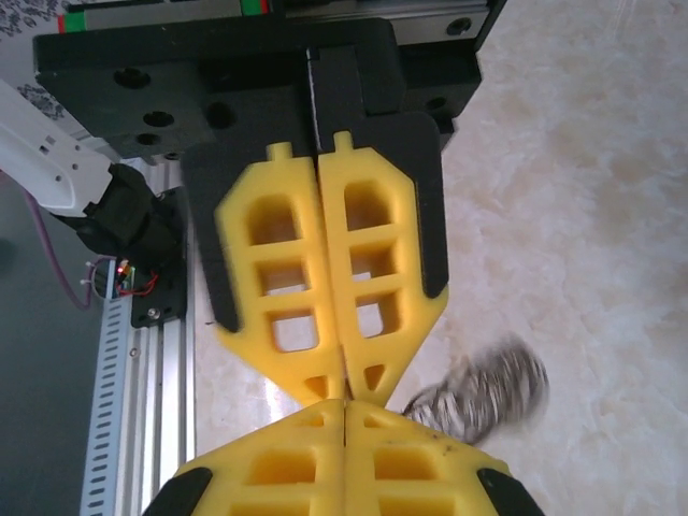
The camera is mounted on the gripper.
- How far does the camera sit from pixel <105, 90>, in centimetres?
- roughly 8.6 centimetres
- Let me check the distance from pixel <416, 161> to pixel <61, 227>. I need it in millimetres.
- roughly 695 millimetres
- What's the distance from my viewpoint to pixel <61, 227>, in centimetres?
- roughly 62.9 centimetres
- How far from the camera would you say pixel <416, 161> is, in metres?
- roughly 0.092 metres
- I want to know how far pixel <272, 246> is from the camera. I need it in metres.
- roughly 0.089 metres
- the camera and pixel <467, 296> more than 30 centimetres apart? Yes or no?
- yes
